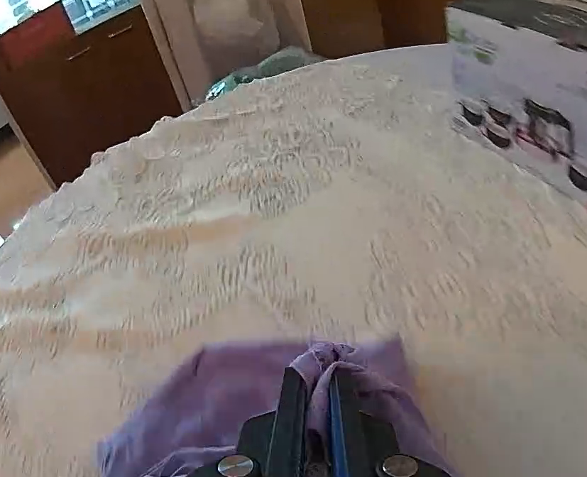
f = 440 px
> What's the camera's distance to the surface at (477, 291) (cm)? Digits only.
29.9
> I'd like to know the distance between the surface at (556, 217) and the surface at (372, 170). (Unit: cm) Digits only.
18.0
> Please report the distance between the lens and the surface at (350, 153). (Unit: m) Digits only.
0.448
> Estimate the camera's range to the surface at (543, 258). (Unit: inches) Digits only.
12.0
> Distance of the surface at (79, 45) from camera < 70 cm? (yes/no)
No
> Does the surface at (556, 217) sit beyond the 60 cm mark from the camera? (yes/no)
No
